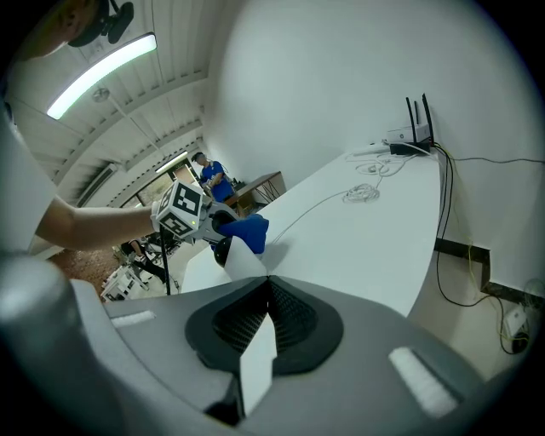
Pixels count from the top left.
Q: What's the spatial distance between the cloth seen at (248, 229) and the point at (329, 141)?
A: 37.6 inches
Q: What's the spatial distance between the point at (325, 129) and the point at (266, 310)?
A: 42.5 inches
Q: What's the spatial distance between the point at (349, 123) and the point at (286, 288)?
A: 38.1 inches
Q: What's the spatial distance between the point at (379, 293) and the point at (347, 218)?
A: 7.3 inches
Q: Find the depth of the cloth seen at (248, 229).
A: 10.9 inches
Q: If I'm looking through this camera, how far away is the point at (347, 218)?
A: 11.0 inches
